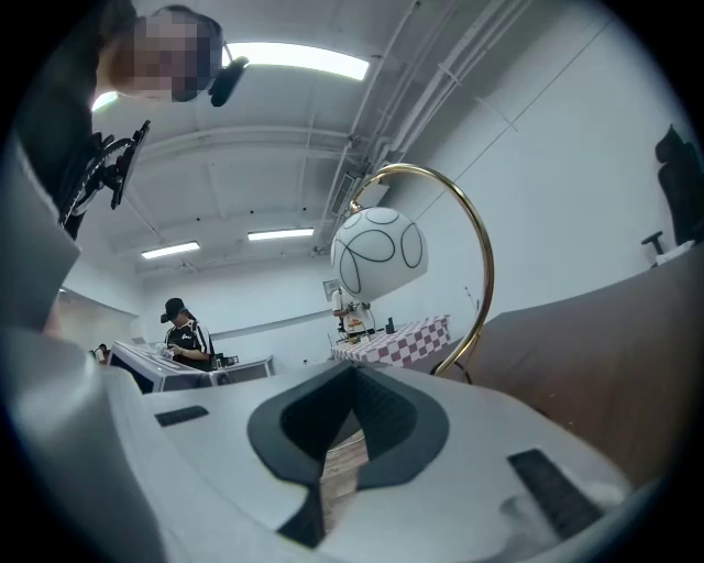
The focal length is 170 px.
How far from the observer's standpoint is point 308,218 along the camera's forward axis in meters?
3.39

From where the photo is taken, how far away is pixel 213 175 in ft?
5.57

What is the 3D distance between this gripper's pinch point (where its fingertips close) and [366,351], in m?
1.06

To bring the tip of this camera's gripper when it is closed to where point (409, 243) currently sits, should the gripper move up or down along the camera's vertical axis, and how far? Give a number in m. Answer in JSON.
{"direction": "up", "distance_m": 0.090}

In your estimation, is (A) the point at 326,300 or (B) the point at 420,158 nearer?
(B) the point at 420,158

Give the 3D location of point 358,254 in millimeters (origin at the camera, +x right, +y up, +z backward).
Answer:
(4, 25, -165)

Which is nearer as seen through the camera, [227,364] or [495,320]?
[495,320]

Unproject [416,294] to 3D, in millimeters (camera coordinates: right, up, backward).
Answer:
(1019, -248, -2589)

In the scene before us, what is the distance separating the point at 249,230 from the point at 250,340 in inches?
90.59

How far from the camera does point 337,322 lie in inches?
156.69

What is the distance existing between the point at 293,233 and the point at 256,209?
33.71 inches

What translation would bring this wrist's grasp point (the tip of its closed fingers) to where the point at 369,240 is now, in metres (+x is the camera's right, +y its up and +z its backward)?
(0.022, 0.092, -0.055)

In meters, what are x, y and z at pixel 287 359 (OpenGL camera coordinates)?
(-1.446, -1.757, -3.280)

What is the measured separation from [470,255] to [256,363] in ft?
11.33

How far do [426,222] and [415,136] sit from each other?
3.657 feet

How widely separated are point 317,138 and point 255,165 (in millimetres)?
961

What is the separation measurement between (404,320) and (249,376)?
3178 mm

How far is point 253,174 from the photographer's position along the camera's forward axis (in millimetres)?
2017

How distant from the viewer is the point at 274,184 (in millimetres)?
2338

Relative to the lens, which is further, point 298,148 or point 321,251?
point 321,251

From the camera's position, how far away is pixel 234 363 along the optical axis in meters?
2.48

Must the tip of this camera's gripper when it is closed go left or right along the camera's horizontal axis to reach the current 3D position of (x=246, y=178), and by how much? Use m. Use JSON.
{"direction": "left", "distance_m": 1.617}

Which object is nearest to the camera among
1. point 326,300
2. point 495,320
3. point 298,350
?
point 495,320

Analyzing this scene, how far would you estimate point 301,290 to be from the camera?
386.1 cm

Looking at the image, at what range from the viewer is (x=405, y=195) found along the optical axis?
7.742 ft

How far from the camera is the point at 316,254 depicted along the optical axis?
419.7 centimetres

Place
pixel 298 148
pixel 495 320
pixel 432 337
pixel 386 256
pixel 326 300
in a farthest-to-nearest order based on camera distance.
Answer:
pixel 326 300 → pixel 298 148 → pixel 432 337 → pixel 495 320 → pixel 386 256
